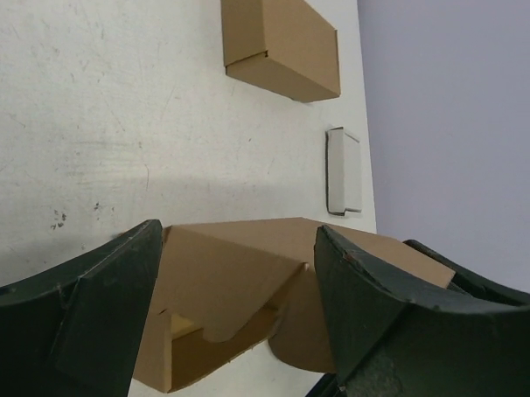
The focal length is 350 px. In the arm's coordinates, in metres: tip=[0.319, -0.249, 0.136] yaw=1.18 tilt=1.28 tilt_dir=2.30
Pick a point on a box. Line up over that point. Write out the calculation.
Box: at (280, 46)
Where the gripper would land: (83, 233)
Error right in the image ≈ 0.152 m
Error up in the image ≈ 0.187 m
Image right, in the arm's axes = (cos(yaw), sin(yaw)) = (cos(1.18), sin(1.18)) = (0.381, 0.925)
Image up, in the arm's axes = (-sin(yaw), cos(yaw)) = (-0.925, 0.381)
Move = error right × image right + error up × image up = 0.152 × (0.381, 0.925) + 0.187 × (-0.925, 0.381) = (-0.115, 0.212) m
New position = tip + move = (0.319, -0.249) + (-0.115, 0.212) = (0.204, -0.037) m
Length of the move = √((-0.115)² + 0.212²) = 0.241 m
Already lined up (within 0.02 m)? 0.241 ≥ 0.02, so no
